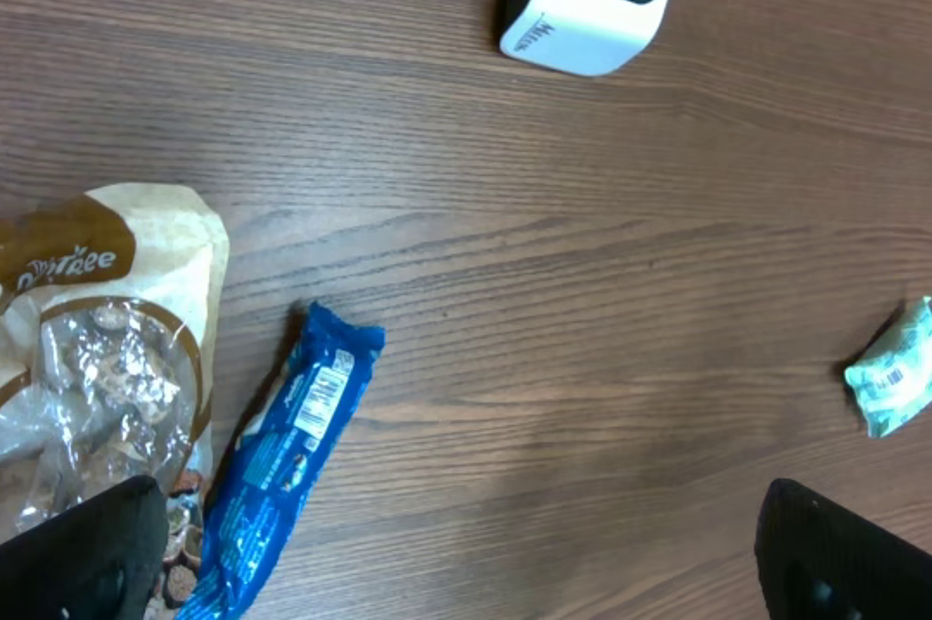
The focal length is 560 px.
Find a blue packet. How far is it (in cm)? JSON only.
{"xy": [287, 439], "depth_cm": 29.3}
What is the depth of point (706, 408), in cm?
46.0
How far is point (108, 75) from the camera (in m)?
0.28
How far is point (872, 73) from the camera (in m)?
0.52
